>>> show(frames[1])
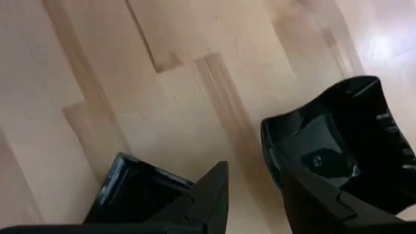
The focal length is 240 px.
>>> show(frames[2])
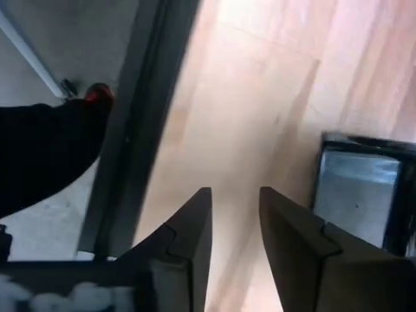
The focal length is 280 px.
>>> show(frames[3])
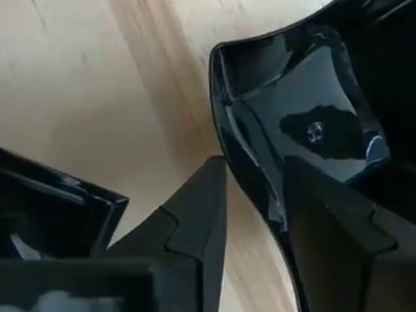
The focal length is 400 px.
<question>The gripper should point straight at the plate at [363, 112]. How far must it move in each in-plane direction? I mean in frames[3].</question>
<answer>right by 0.037 metres / up by 0.006 metres</answer>
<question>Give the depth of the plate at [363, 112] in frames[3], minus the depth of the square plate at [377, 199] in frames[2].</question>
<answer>0.024 metres</answer>
